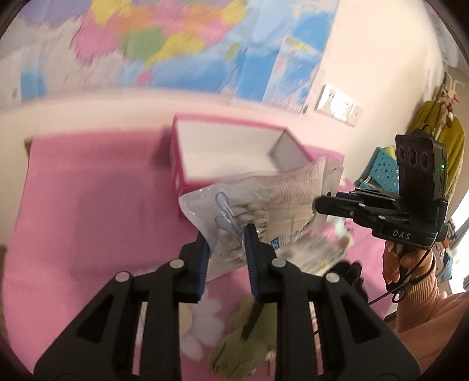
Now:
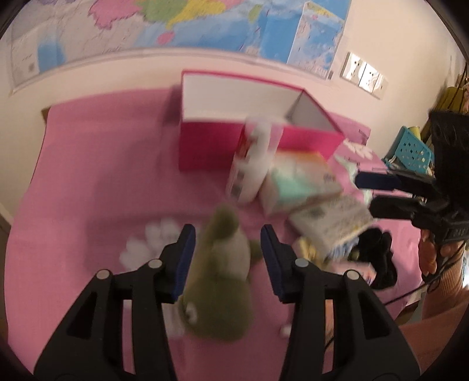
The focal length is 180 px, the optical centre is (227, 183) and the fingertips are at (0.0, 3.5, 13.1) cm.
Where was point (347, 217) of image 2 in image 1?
[315, 257]
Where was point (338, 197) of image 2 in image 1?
[308, 238]
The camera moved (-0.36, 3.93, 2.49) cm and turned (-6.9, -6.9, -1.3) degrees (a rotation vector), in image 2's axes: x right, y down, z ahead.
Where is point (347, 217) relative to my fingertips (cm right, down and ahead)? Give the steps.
Same point in image 1: (315, 257)
Lens distortion: too large to triangulate
Depth ≈ 18.9 cm
Right of the camera ≈ 15.2 cm
Down from the camera ≈ 4.3 cm
Offset = (right, down, depth) − fingertips = (15.2, 4.3, 18.9) − (0.0, 3.5, 13.1) = (15.2, 0.8, 5.8) cm
Between the fingers? no
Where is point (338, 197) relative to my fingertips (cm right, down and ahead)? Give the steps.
Same point in image 1: (308, 238)
Lens distortion: too large to triangulate
Depth ≈ 23.6 cm
Right of the camera ≈ 17.0 cm
Down from the camera ≈ 2.2 cm
Offset = (right, down, depth) − fingertips = (17.0, 2.2, 23.6) − (0.0, 3.5, 13.1) = (17.0, -1.3, 10.5) cm
Between the fingers? no
